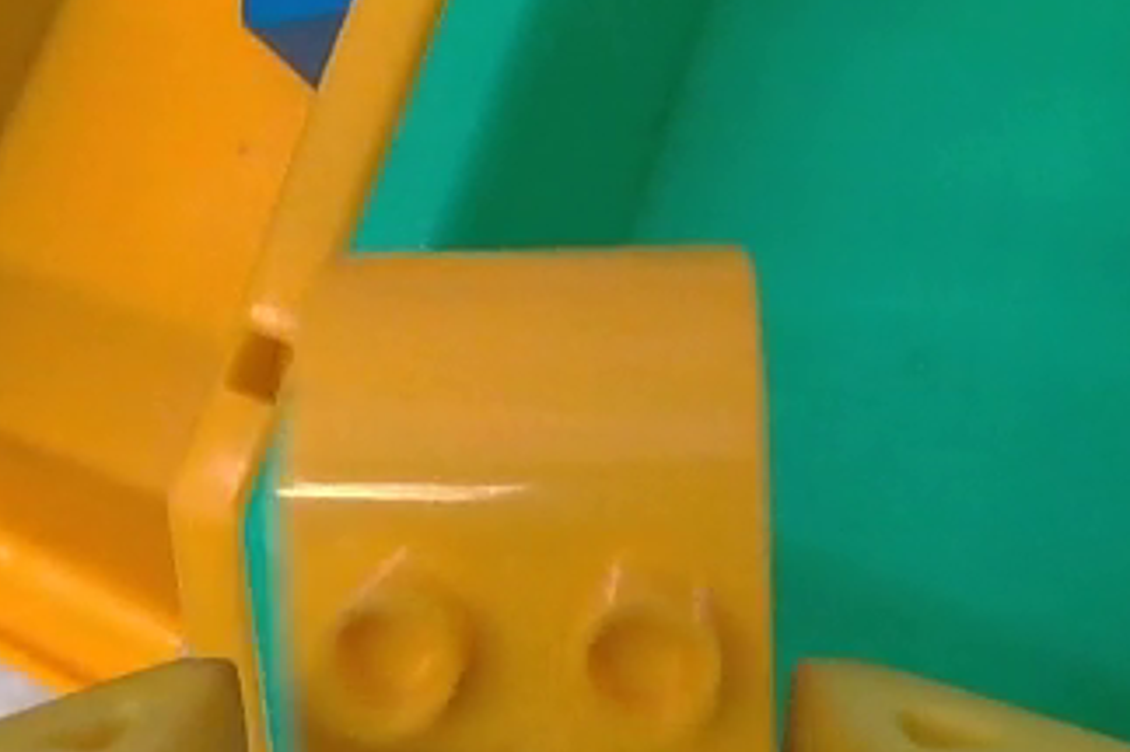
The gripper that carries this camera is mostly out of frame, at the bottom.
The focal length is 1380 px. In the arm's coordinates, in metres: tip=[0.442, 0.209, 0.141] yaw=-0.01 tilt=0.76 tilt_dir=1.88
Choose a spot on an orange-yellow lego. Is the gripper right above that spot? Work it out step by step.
Orange-yellow lego: pixel (523, 484)
Spot straight below the gripper: (513, 730)
Error right in the picture ≈ 0.007 m
Error up in the picture ≈ 0.015 m
Picture right, in the arm's axes = (cos(yaw), sin(yaw)) = (cos(-0.01), sin(-0.01)) = (1.000, -0.010)
Picture up, in the arm's axes = (-sin(yaw), cos(yaw)) = (0.010, 1.000)
Move = error right × picture right + error up × picture up = 0.007 × (1.000, -0.010) + 0.015 × (0.010, 1.000) = (0.007, 0.015) m
Target = tip + move = (0.442, 0.209) + (0.007, 0.015) = (0.449, 0.224) m
Length of the move = √(0.007² + 0.015²) = 0.017 m
Lined up (within 0.02 m)? 0.017 < 0.02, so yes
